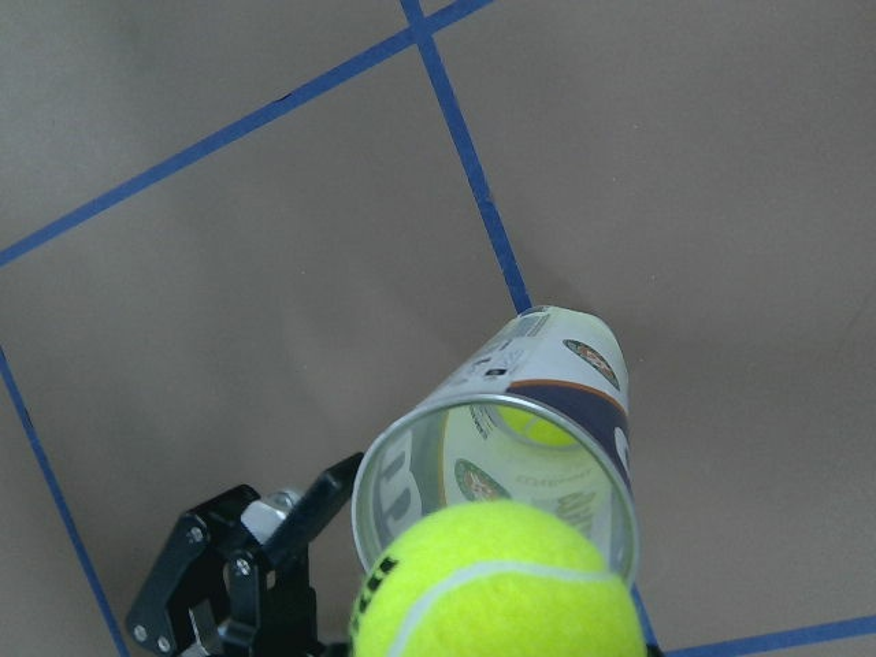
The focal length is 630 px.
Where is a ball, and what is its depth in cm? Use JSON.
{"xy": [487, 578], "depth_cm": 12.7}
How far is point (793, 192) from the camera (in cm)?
32.3
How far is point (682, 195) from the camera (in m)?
0.338
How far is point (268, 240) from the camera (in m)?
0.411
